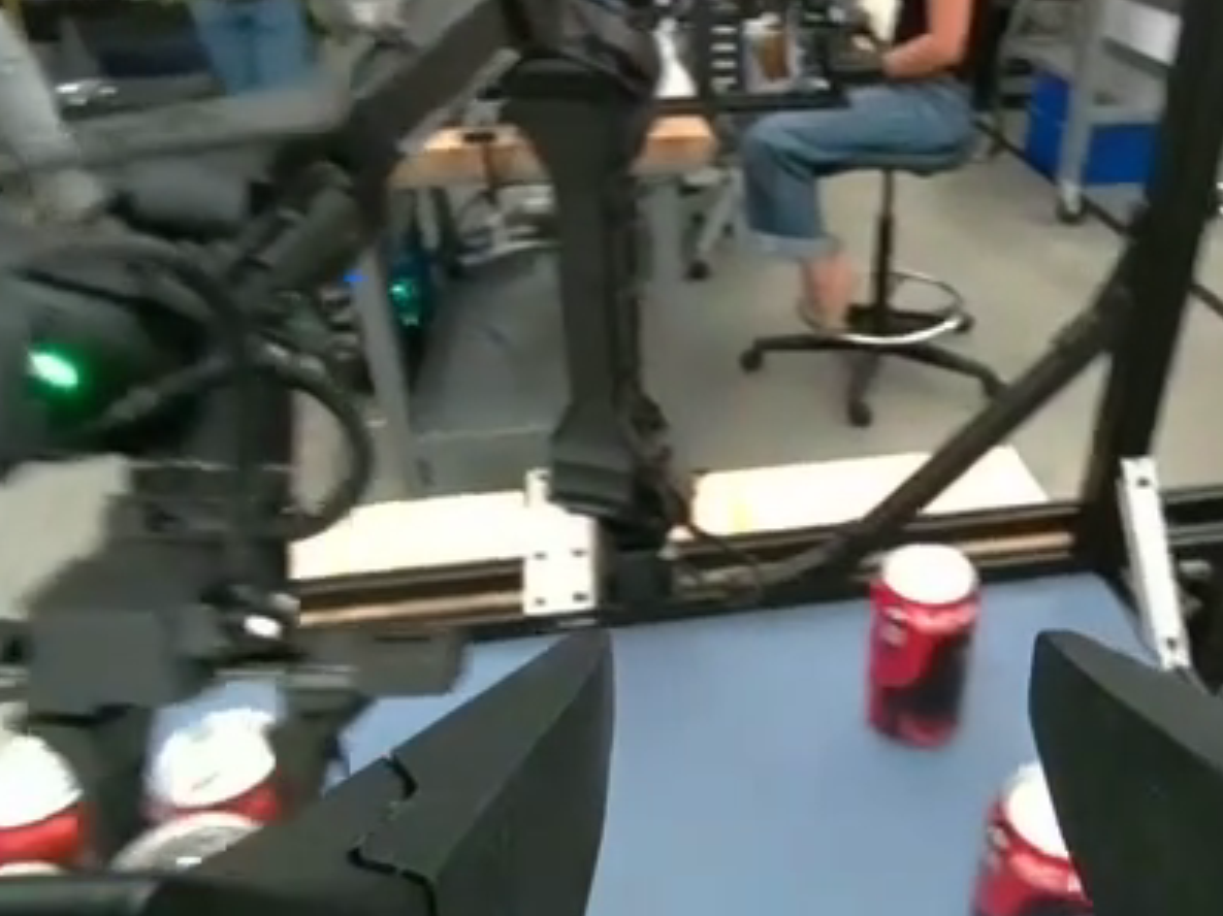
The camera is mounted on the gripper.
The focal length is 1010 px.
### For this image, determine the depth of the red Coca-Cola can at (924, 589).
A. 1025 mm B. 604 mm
B. 604 mm

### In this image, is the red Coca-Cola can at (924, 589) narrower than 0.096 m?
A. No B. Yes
B. Yes

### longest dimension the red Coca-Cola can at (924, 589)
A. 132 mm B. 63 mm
A. 132 mm

